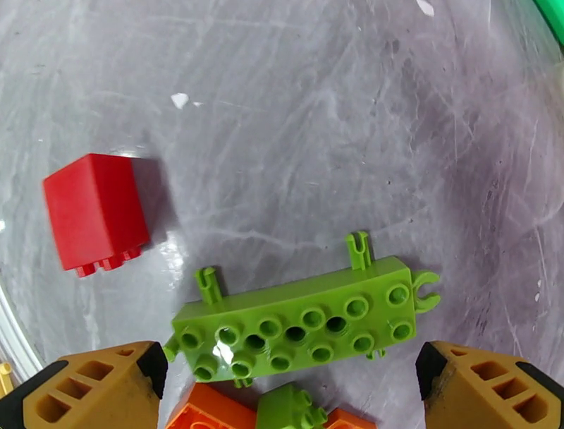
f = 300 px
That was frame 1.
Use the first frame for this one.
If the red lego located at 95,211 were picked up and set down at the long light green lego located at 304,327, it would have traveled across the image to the right.
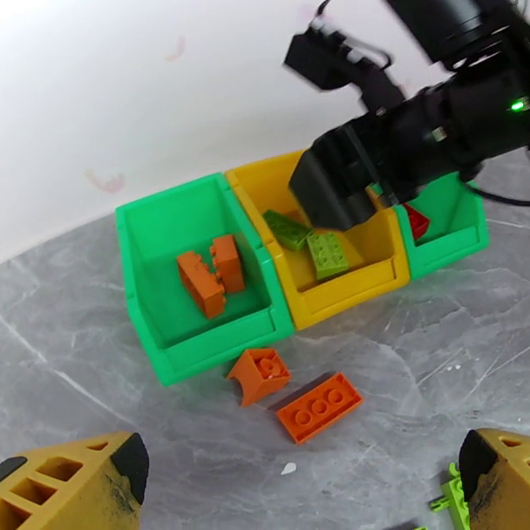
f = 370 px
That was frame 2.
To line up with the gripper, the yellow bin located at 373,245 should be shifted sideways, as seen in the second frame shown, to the left.
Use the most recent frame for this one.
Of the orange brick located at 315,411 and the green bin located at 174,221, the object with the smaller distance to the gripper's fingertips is the orange brick.
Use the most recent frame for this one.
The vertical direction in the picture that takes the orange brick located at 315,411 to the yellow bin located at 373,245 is up.
